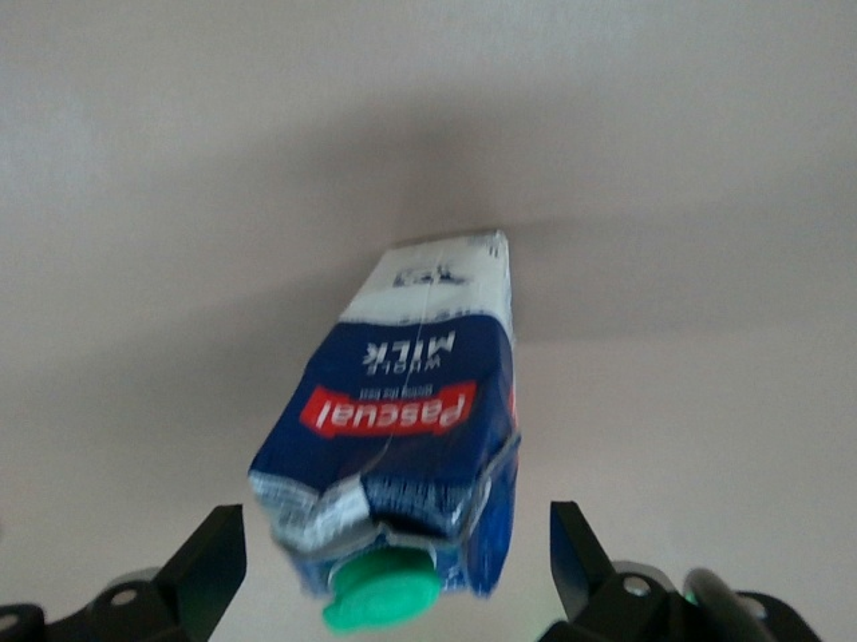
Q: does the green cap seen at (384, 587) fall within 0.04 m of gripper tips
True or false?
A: True.
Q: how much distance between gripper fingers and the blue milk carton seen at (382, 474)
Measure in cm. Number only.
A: 3.4
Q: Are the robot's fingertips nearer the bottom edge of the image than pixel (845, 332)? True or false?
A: True.
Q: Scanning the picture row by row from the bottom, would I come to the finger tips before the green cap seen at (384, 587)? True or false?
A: False.
